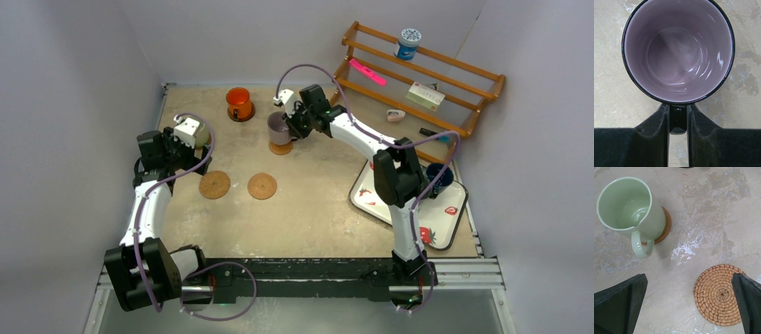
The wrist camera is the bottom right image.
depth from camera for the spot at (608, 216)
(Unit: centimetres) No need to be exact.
26cm

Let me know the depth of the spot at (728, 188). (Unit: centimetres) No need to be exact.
30cm

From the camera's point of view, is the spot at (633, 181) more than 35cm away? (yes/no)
no

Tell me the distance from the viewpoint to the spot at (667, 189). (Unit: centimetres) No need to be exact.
33cm

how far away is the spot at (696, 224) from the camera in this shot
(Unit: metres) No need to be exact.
0.30m

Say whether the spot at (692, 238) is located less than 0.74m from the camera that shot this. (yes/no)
yes

